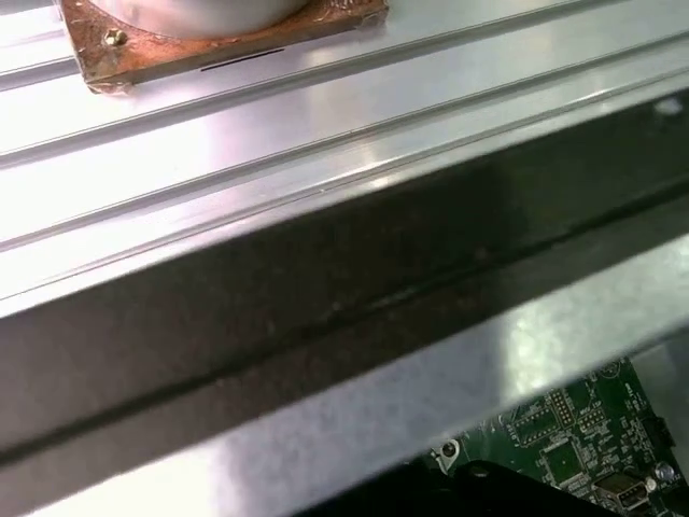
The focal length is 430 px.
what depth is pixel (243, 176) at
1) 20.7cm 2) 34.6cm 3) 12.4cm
1
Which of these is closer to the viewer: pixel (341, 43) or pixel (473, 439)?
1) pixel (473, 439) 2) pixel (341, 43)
1
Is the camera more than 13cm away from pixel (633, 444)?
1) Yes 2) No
1
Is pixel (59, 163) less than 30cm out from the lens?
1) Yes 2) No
1
